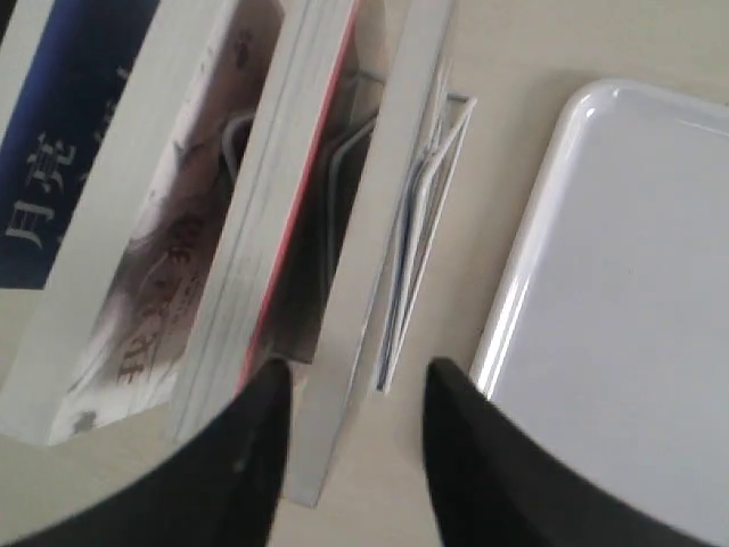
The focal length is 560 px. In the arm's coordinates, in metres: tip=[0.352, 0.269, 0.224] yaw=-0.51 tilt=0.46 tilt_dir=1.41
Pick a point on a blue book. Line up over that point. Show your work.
Blue book: pixel (92, 39)
Where the gripper would land: (360, 399)
Gap right in the picture: about -0.087 m
Gap up in the picture: about 0.096 m
Picture right, in the arm's axes = (cos(yaw), sin(yaw)) = (cos(-0.51), sin(-0.51)) = (0.873, -0.488)
Picture up, in the arm's axes = (-sin(yaw), cos(yaw)) = (0.488, 0.873)
Move = gap right * picture right + gap up * picture up = -0.087 * (0.873, -0.488) + 0.096 * (0.488, 0.873) = (-0.029, 0.126) m
Target = tip + move = (0.352, 0.269) + (-0.029, 0.126) = (0.323, 0.395) m
Distance to move = sqrt((-0.029)^2 + 0.126^2) = 0.129 m
Lined up before the move (within 0.02 m)? 0.129 >= 0.02, so no
